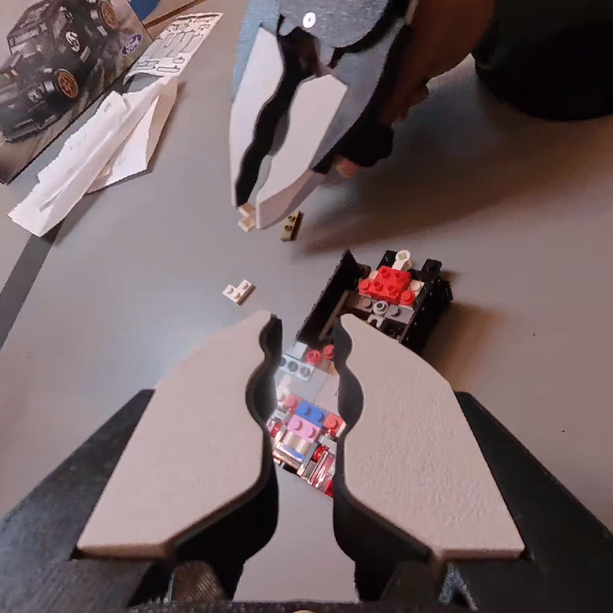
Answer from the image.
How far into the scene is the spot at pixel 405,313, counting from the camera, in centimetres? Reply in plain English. From the lens, the spot at pixel 405,313 is about 20.8 centimetres away.
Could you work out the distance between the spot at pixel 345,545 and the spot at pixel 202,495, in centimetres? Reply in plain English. Measured in 3D, the distance from the spot at pixel 345,545 to the spot at pixel 202,495 is 2.7 centimetres.
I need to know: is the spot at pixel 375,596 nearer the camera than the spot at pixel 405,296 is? yes
